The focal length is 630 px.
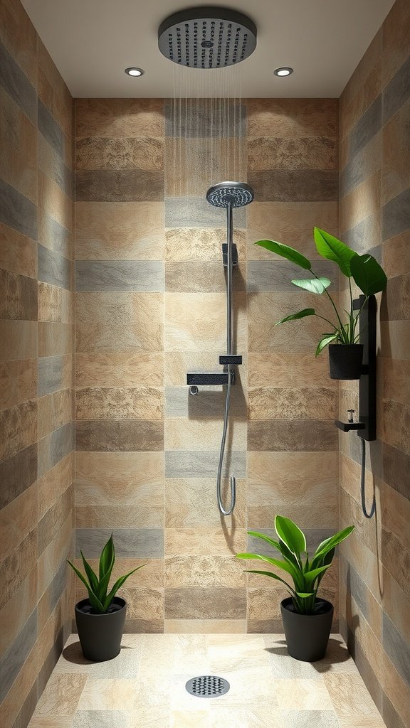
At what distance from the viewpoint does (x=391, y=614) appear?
2.07 m

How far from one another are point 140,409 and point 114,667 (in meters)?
1.07

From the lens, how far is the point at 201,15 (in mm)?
2117

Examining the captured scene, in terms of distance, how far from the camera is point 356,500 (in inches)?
101

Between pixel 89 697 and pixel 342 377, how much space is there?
1.50m

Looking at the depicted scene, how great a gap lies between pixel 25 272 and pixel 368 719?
6.35 feet

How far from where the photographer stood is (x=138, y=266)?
2.85 metres

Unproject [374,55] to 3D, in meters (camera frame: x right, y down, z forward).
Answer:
(0.62, -1.12, 2.28)

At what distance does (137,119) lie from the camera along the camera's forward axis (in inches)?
111

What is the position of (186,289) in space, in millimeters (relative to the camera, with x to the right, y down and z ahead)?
(-82, -337, 2848)

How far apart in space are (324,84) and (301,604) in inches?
86.5

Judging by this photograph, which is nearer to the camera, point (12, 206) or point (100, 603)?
point (12, 206)

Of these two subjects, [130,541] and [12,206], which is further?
[130,541]

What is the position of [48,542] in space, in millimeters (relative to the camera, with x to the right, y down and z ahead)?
(-600, 688, 2412)

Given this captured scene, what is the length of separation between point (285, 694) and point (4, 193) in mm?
2009

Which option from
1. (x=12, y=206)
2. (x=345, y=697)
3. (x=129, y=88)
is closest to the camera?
(x=12, y=206)

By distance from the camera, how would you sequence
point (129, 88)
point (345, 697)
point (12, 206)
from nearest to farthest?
point (12, 206), point (345, 697), point (129, 88)

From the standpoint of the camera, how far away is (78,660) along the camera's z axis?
2592 mm

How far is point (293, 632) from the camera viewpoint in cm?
256

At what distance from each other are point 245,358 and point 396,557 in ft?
3.75

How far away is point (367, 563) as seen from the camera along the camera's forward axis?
2.39 metres

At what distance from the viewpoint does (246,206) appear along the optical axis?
2.84 metres
